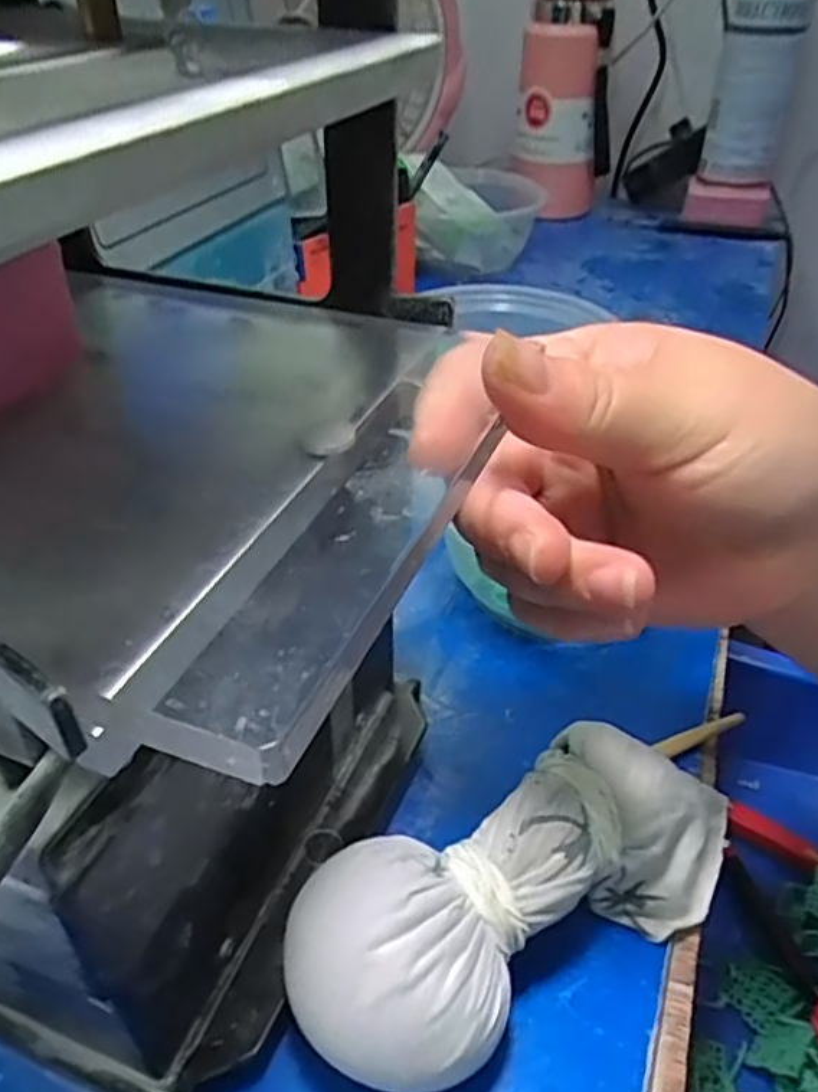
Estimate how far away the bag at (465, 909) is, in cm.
23.2
